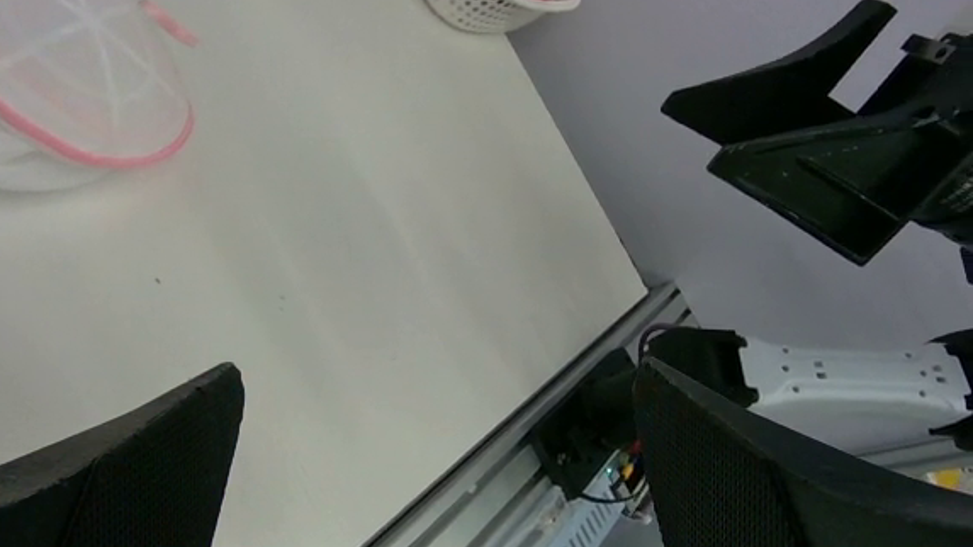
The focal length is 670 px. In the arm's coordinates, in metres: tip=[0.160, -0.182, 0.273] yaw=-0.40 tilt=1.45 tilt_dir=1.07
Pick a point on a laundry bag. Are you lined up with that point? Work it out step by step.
Laundry bag: at (31, 75)
Going straight down, the gripper lands at: (87, 542)
Error right in the image ≈ -0.096 m
Error up in the image ≈ 0.195 m
Image right, in the arm's axes = (cos(yaw), sin(yaw)) = (cos(-0.40), sin(-0.40)) = (0.921, -0.389)
Image up, in the arm's axes = (-sin(yaw), cos(yaw)) = (0.389, 0.921)
Move = error right * image right + error up * image up = -0.096 * (0.921, -0.389) + 0.195 * (0.389, 0.921) = (-0.013, 0.217) m
New position = tip + move = (0.160, -0.182) + (-0.013, 0.217) = (0.147, 0.035) m
Distance to move = sqrt((-0.013)^2 + 0.217^2) = 0.217 m
Lined up (within 0.02 m)? 0.217 >= 0.02, so no
